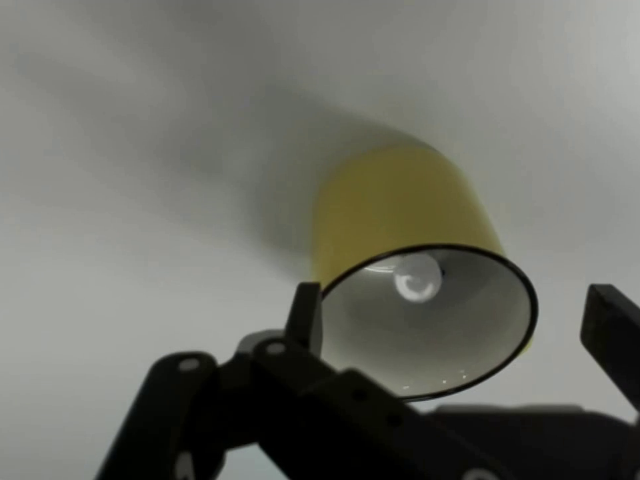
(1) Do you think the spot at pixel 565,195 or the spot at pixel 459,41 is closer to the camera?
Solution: the spot at pixel 459,41
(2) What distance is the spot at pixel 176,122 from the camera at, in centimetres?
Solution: 23.1 cm
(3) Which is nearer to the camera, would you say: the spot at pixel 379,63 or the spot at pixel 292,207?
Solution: the spot at pixel 379,63
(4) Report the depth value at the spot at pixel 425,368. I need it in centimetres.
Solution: 23.5 cm
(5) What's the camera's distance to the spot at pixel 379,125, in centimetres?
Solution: 23.3 cm
